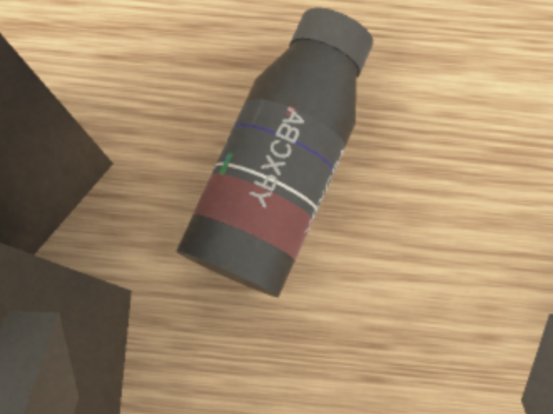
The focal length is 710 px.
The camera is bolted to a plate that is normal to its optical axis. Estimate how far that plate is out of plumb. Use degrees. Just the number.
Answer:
79
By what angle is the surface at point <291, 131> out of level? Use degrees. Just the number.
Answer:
4
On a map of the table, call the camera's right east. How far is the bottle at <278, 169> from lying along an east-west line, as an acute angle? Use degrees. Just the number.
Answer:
66
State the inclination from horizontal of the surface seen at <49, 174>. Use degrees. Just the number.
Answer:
90
